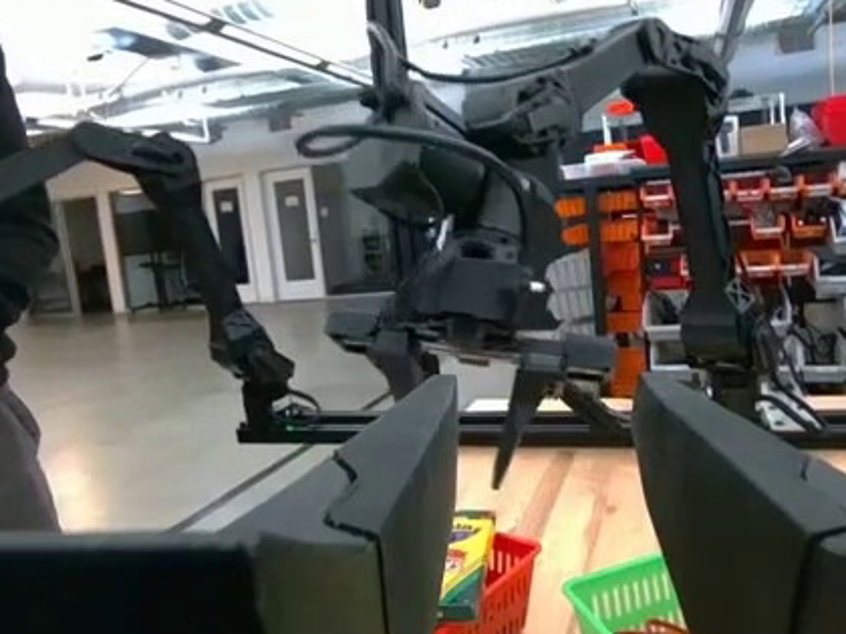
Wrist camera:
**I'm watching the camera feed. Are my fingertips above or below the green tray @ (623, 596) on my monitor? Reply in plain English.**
The fingertips appear above the green tray @ (623, 596) in the image.

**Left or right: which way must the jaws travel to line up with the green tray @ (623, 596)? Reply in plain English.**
The lateral correction needed for the green tray @ (623, 596) is to the right.

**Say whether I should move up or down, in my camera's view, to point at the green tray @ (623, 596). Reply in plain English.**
For the jaws to point directly at the green tray @ (623, 596), the camera frame direction is down.

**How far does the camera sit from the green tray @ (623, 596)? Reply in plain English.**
The camera's distance to the green tray @ (623, 596) comes out to 39.1 centimeters.

